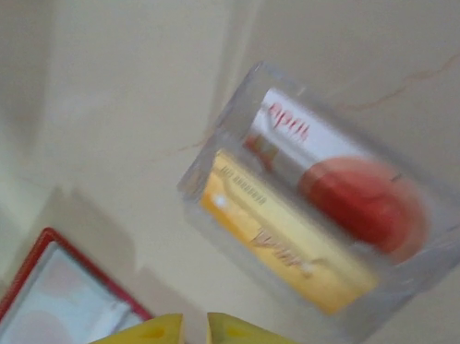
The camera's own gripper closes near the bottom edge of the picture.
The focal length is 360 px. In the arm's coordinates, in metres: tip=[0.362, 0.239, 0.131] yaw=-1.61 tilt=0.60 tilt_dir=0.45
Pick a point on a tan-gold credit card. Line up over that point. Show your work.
Tan-gold credit card: pixel (272, 229)
Where the gripper would land: (256, 274)
Offset right in the image ~ 0.012 m
Offset up in the image ~ 0.025 m
Image right, in the arm's axes = (cos(yaw), sin(yaw)) = (cos(-1.61), sin(-1.61)) = (-0.039, -0.999)
Image up, in the arm's axes = (-sin(yaw), cos(yaw)) = (0.999, -0.039)
Move = offset right * image right + offset up * image up = 0.012 * (-0.039, -0.999) + 0.025 * (0.999, -0.039) = (0.025, -0.013) m
Target = tip + move = (0.362, 0.239) + (0.025, -0.013) = (0.387, 0.226) m
Distance to move = sqrt(0.025**2 + (-0.013)**2) = 0.028 m
Already lined up (within 0.02 m)? 0.028 >= 0.02, so no
